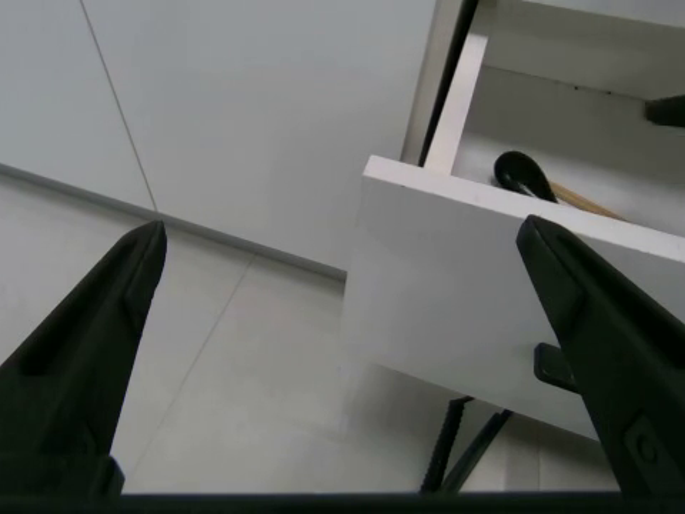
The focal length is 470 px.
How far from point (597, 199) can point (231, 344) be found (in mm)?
527

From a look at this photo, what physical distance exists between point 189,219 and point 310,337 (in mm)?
275

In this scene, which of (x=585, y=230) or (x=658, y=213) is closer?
(x=585, y=230)

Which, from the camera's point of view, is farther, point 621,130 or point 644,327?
point 621,130

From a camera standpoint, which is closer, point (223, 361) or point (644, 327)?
point (644, 327)

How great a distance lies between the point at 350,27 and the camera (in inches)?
17.07

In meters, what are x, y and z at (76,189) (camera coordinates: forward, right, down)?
(0.836, -0.497, -0.126)

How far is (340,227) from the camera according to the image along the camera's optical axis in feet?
2.102

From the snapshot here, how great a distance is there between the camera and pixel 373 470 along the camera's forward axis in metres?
0.620

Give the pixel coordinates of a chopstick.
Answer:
(585, 204)

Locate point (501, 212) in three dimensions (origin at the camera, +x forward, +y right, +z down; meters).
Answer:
(0.231, 0.077, -0.022)

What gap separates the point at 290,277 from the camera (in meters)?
0.796

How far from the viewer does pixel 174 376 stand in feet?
2.226

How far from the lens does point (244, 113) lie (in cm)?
54.3

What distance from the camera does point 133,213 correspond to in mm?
839

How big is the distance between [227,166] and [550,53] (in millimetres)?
427

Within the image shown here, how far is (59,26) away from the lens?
0.529m

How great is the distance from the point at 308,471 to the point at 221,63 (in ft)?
1.701

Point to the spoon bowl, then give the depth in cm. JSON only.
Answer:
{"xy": [521, 174], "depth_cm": 48.0}
